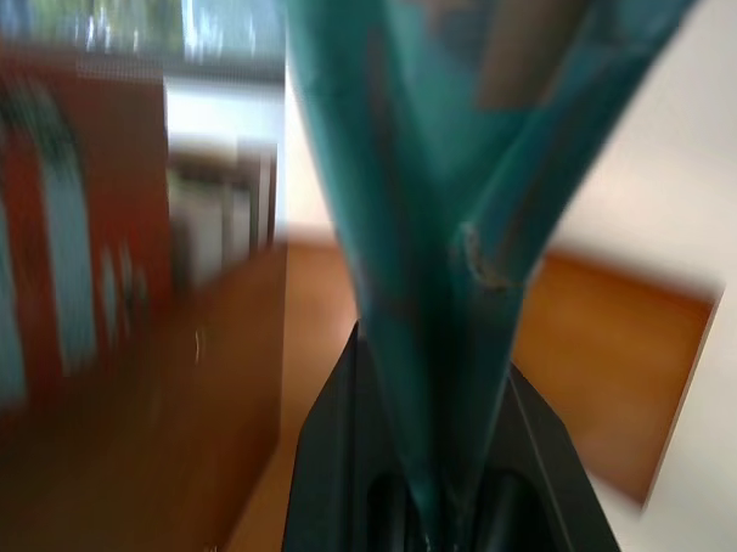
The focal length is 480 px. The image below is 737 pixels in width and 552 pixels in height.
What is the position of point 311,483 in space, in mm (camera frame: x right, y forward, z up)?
(-7, 60, -26)

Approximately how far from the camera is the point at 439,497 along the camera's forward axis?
0.064 metres

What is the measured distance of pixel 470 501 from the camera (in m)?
0.063

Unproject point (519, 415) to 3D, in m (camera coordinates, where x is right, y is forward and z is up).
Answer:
(0.023, 0.071, -0.021)

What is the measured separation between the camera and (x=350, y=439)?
2.59 inches

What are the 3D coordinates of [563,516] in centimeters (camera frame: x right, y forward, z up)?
(2.4, 5.9, -3.0)

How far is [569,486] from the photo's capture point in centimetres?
6.2

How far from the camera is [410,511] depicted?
63 mm

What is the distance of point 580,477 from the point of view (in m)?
0.064

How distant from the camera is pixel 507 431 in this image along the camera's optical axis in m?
0.068

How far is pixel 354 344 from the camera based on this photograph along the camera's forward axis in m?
0.078

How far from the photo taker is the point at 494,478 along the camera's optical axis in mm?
63
